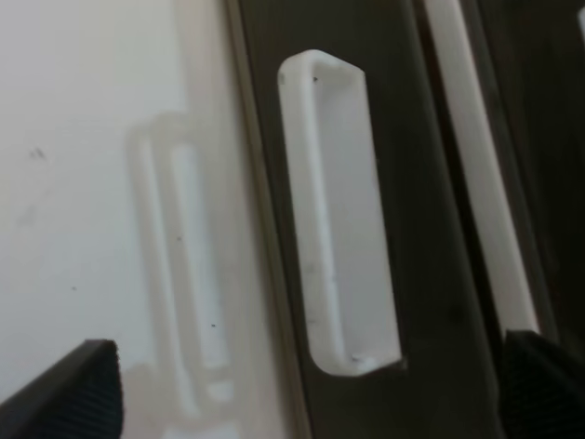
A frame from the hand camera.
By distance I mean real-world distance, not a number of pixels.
Let me check the distance from the point at (429, 425) to the point at (482, 150). 3.8 inches
the depth at the point at (524, 355)? 4.2 inches
What margin of depth does the point at (217, 148) have over the point at (498, 213)? 2.0 inches
Depth to the point at (482, 150), please. 7.1 inches
depth of the point at (136, 266) 7.6 inches
Taking 20 inches as the threshold, is the point at (161, 419) beyond it from the camera? True or false? False
Find the distance between the point at (429, 425) and the camera. 7.8 inches
